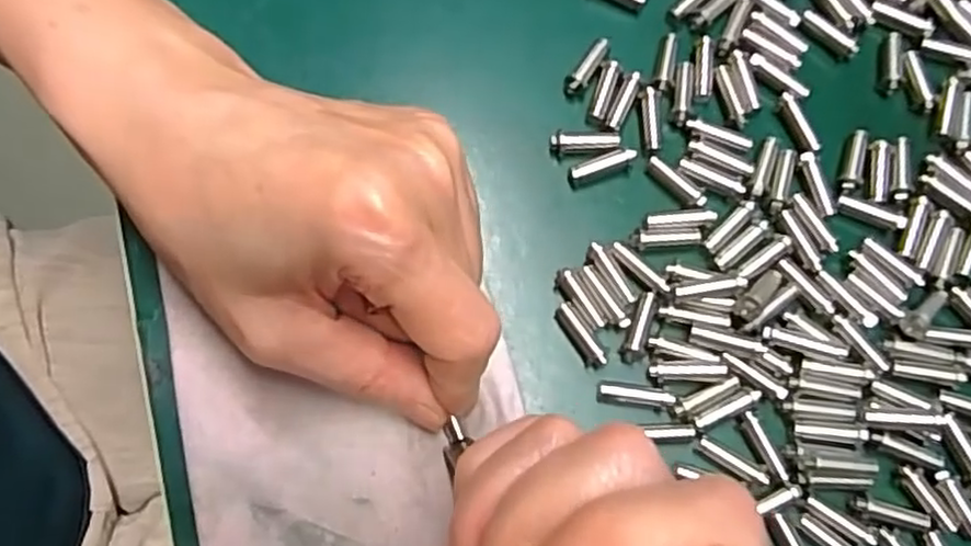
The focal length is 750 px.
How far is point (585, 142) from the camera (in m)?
0.229
